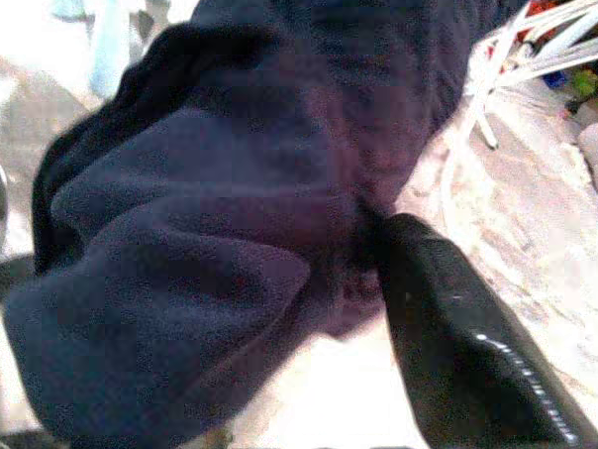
closer: pixel 82,39 or pixel 187,249 - pixel 187,249
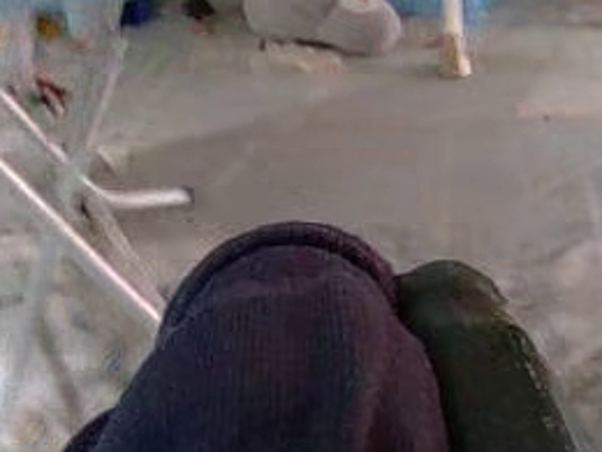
closer: pixel 225,256 or pixel 26,12 - pixel 225,256
